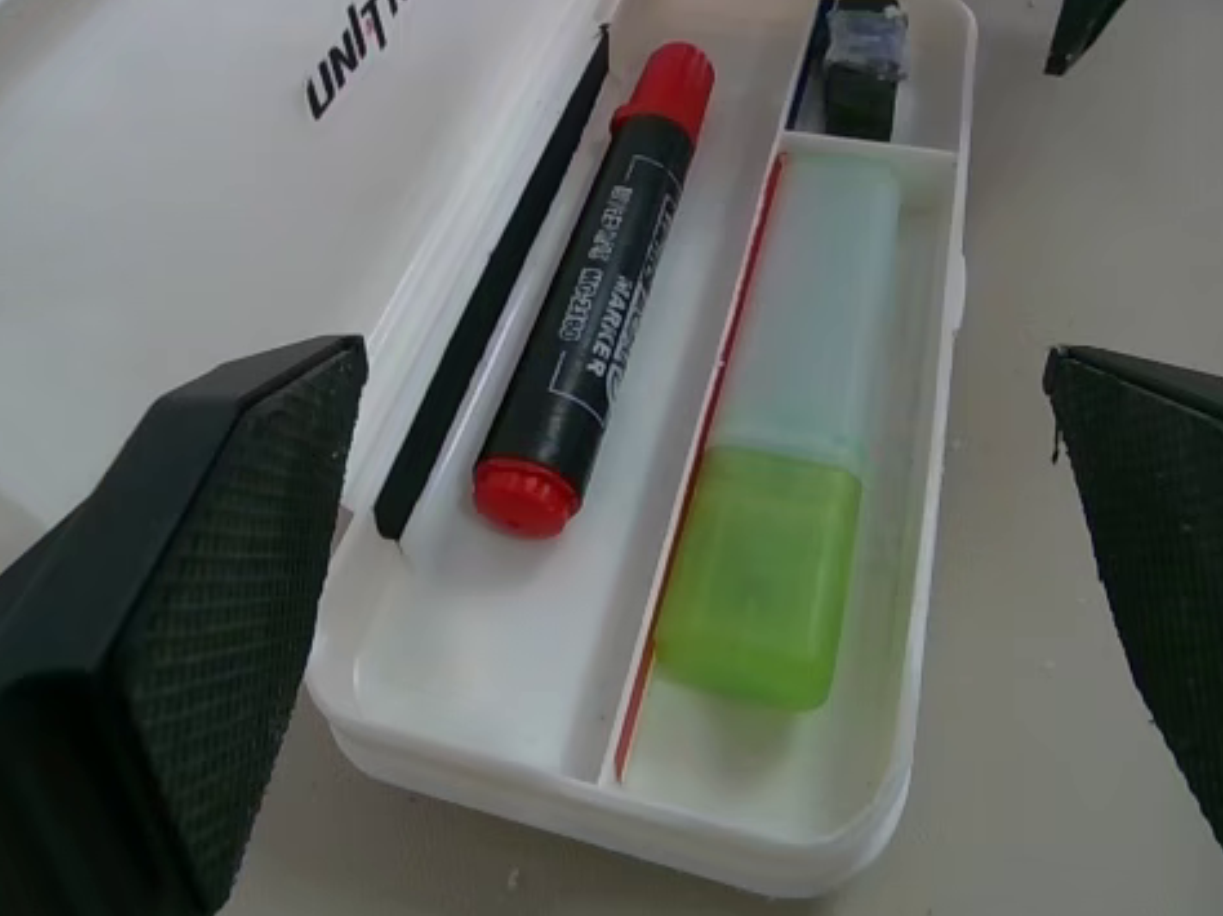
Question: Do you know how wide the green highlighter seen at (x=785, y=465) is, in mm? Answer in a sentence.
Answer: The width of the green highlighter seen at (x=785, y=465) is 27 mm.

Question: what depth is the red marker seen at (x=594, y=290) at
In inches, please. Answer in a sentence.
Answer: The red marker seen at (x=594, y=290) is at a depth of 7 in.

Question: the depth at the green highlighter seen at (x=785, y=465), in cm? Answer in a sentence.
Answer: Relative to the camera, the green highlighter seen at (x=785, y=465) sits at a depth of 17 cm.

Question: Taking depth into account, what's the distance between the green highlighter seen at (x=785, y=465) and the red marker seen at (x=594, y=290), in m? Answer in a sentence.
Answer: The real-world distance between the green highlighter seen at (x=785, y=465) and the red marker seen at (x=594, y=290) is approximately 0.05 m.

